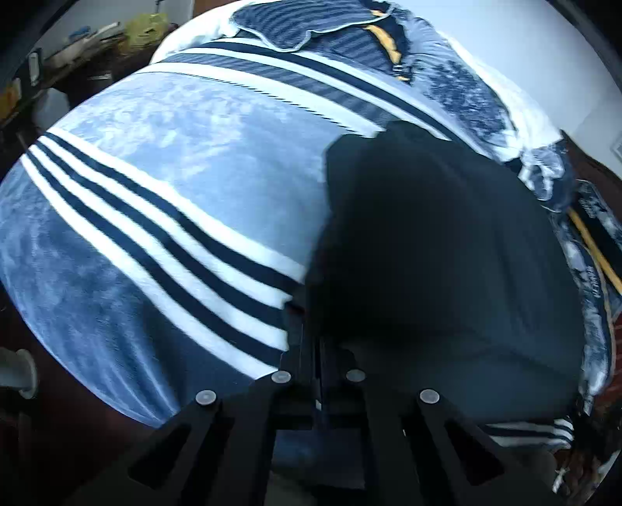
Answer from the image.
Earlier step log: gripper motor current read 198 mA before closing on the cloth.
i need the depth for the point at 404,298
Answer: 0.14 metres
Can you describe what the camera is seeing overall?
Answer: The view looks over a bed with a blue blanket that has white and dark stripes. A piece of black cloth is at the gripper in front, and patterned bedding is bunched up toward the far side. Some clutter sits on a surface in the upper left.
I'd like the distance from the camera to the striped blanket at 163,187.
Answer: 0.17 metres
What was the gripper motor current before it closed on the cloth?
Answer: 198 mA
Is it the black garment at 435,241 or the point at 299,275 that's farther from the camera?
Answer: the point at 299,275
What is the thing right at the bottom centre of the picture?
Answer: It is a black two-sided gripper with round metal fasteners.
I wonder if the point at 223,157 is further away from the camera than the point at 234,245. True or false?
Answer: true
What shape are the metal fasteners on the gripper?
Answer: Round, like small discs
